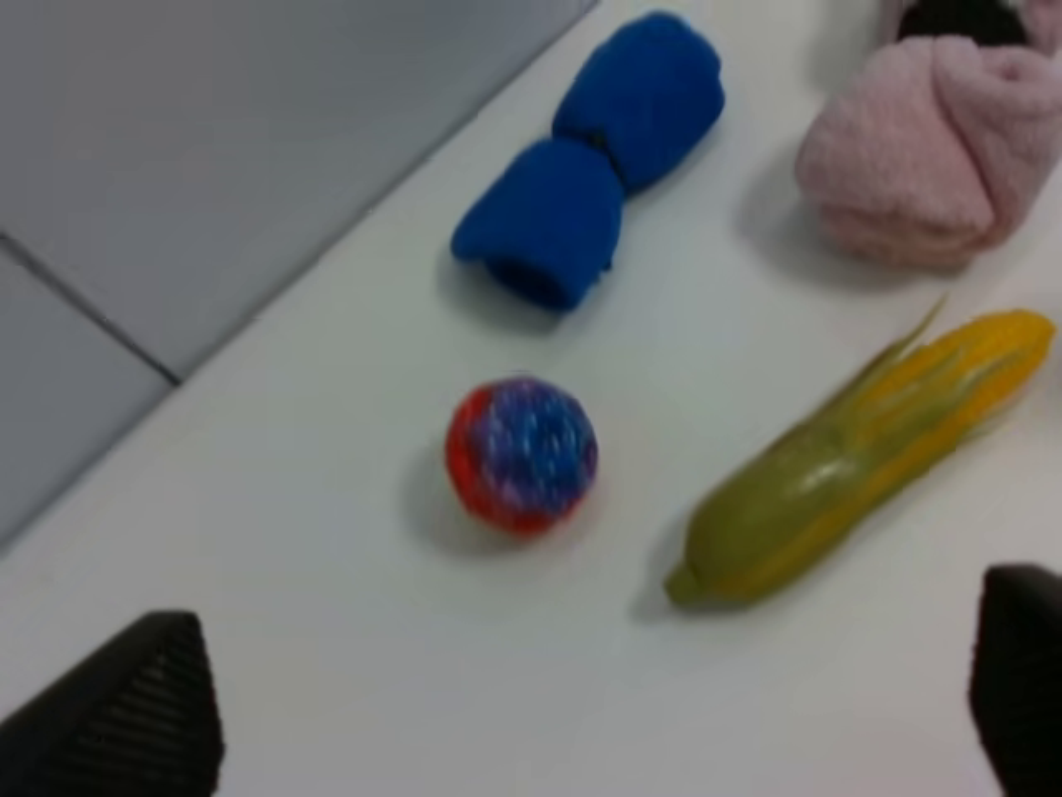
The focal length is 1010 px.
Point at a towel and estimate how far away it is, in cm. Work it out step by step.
Pixel: (923, 165)
Edge pixels: (921, 266), (937, 39)
Size in the image = √((937 − 921)² + (266 − 39)²) = 228 px
Physical size ≈ 9.8 cm
Distance = focal length × physical size ÷ size in the image = 1010 × 9.8 ÷ 228 = 43.4 cm
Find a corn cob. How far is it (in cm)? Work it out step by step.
Pixel: (765, 527)
Edge pixels: (674, 601), (1026, 310)
Size in the image = √((1026 − 674)² + (601 − 310)²) = 457 px
Physical size ≈ 19.0 cm
Distance = focal length × physical size ÷ size in the image = 1010 × 19.0 ÷ 457 = 42.0 cm
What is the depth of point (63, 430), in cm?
50.4
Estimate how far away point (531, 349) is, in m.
0.51
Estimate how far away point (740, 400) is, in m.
0.47
